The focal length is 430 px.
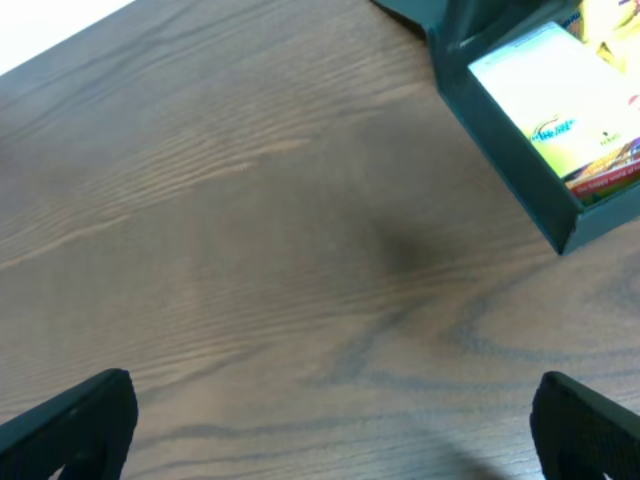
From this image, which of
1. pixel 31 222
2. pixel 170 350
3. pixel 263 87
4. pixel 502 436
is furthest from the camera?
pixel 31 222

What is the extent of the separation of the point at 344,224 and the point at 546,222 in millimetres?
161

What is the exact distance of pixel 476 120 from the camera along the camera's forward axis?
347 mm

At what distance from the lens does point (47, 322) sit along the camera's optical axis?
479 millimetres

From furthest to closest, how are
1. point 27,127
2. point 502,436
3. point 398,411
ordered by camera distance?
point 27,127
point 398,411
point 502,436

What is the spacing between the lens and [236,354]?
38.3 centimetres

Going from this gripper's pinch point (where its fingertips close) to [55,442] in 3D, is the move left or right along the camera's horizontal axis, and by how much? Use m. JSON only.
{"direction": "left", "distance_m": 0.045}

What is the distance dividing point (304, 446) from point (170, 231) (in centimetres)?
25.2

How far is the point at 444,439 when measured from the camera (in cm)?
30.2

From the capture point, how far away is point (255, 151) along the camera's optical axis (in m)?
0.45

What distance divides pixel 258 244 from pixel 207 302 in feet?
0.24

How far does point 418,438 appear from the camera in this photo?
12.16 inches

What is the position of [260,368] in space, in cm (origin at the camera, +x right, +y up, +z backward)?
(-5.0, -11.0, -37.0)

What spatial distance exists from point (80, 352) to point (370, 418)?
0.31 metres

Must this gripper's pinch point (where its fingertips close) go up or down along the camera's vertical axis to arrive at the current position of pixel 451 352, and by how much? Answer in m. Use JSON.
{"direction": "down", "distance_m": 0.050}

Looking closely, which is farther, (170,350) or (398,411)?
(170,350)

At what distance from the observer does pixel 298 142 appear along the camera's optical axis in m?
0.43

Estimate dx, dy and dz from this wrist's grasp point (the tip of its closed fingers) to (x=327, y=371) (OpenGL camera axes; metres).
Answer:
(0.005, -0.072, -0.253)

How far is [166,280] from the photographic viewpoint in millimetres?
437

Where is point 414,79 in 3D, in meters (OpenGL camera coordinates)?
(0.089, 0.152, -0.405)

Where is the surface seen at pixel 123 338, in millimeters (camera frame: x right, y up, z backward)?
(-195, -97, -434)

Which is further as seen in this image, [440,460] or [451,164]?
[451,164]

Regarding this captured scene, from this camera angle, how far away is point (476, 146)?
36.2 centimetres

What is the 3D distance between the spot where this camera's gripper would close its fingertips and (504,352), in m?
0.25

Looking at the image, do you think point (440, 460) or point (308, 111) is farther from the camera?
point (308, 111)

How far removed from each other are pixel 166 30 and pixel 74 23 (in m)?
0.17

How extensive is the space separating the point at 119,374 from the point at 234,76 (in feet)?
1.50
